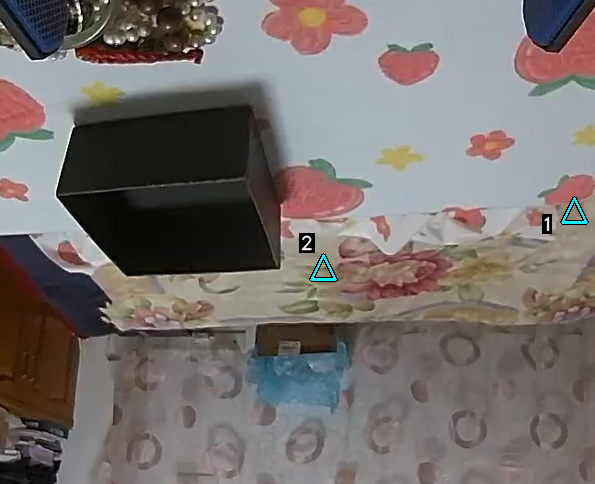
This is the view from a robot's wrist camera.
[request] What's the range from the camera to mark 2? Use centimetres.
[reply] around 125.9 cm
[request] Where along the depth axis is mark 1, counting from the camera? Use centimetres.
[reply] around 94.9 cm
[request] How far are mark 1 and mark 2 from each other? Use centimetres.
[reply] around 55.7 cm
